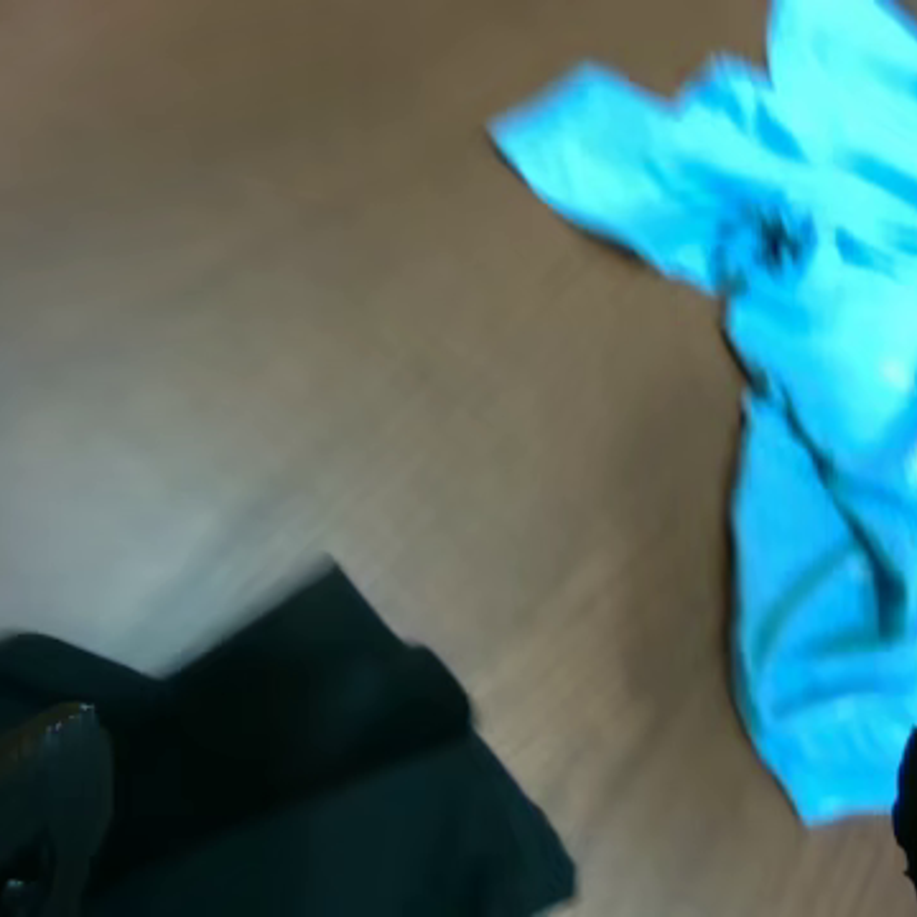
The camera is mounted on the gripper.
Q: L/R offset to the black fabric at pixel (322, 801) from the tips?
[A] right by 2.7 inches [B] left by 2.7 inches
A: [B] left by 2.7 inches
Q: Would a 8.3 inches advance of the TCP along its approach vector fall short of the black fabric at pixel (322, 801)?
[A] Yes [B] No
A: [B] No
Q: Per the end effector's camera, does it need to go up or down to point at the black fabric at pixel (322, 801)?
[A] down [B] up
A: [A] down
